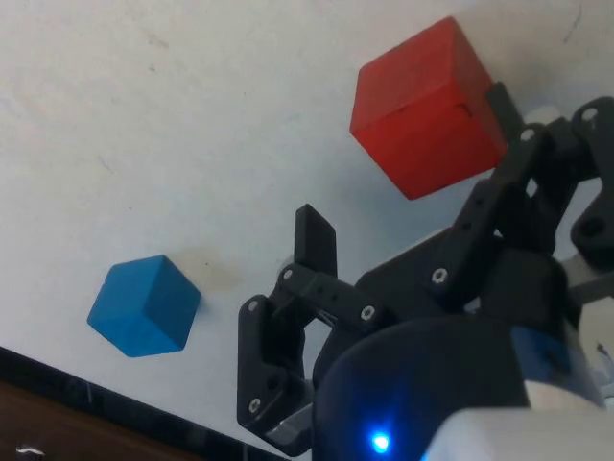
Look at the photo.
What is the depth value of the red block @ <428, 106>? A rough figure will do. roughly 9 inches
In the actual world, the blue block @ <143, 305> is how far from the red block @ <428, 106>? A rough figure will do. roughly 9 inches
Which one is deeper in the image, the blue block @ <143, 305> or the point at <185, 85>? the blue block @ <143, 305>
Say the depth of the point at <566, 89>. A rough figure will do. roughly 11 inches
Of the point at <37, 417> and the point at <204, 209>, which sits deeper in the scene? the point at <37, 417>
